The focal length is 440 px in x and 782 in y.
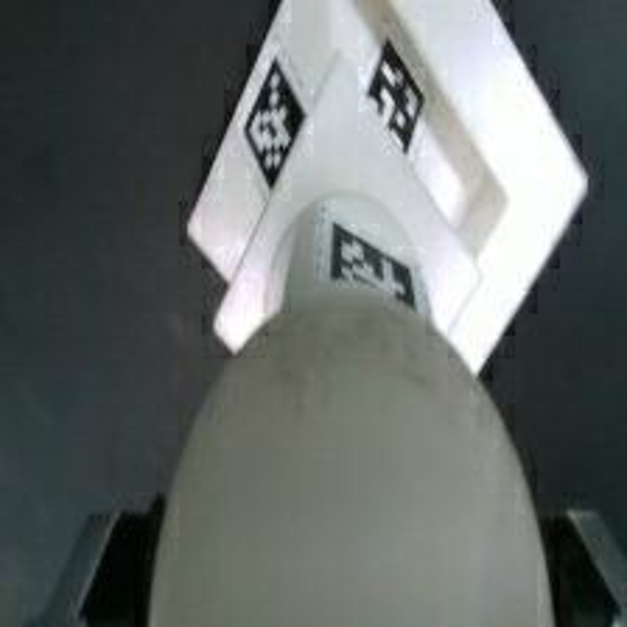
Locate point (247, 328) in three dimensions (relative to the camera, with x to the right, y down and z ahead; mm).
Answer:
(-22, 4, 138)

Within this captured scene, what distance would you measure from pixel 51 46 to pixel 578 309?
0.768 feet

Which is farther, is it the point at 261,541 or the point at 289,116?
the point at 289,116

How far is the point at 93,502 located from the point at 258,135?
136 millimetres

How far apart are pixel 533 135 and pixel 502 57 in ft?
0.070

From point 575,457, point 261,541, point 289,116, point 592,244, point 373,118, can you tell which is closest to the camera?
point 261,541

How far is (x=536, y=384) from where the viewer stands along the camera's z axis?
0.214m

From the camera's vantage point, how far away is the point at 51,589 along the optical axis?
23.3 centimetres

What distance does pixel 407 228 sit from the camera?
0.438 ft

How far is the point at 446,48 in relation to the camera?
15.7 cm

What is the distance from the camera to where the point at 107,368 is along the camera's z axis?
0.206m

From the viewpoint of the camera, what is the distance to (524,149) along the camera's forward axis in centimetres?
16.6

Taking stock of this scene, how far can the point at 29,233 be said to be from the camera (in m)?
0.190

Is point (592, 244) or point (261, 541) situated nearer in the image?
point (261, 541)

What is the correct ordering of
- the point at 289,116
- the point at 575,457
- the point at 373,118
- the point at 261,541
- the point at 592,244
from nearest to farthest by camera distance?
the point at 261,541 < the point at 373,118 < the point at 289,116 < the point at 592,244 < the point at 575,457

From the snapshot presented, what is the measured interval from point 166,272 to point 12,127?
6.8 centimetres

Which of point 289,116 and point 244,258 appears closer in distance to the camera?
point 244,258

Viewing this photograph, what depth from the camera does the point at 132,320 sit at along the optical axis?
20.1cm

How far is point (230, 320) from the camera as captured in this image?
0.137m

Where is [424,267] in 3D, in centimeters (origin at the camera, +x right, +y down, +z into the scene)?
(3.3, -0.7, 13.7)

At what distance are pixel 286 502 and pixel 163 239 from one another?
0.147 m

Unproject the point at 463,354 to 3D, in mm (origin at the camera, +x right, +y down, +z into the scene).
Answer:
(60, 11, 184)

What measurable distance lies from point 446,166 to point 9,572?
0.806ft
